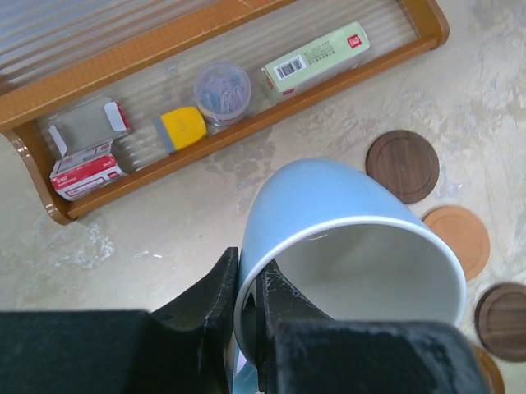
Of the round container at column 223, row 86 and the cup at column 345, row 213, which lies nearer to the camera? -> In the depth comparison of the round container at column 223, row 86 and the cup at column 345, row 213, the closer one is the cup.
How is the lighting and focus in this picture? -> The scene is evenly lit and mostly clear, though slightly soft in the fine details.
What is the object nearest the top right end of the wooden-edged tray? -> a pale green box with a barcode
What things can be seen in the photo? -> A light blue cup held in a black gripper, round brown and tan discs, and a wooden-edged tray holding small boxes, a small clear tub and a yellow item.
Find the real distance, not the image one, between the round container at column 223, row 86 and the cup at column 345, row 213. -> In the real scene, the round container at column 223, row 86 and the cup at column 345, row 213 are separated by 29.0 centimetres, point to point.
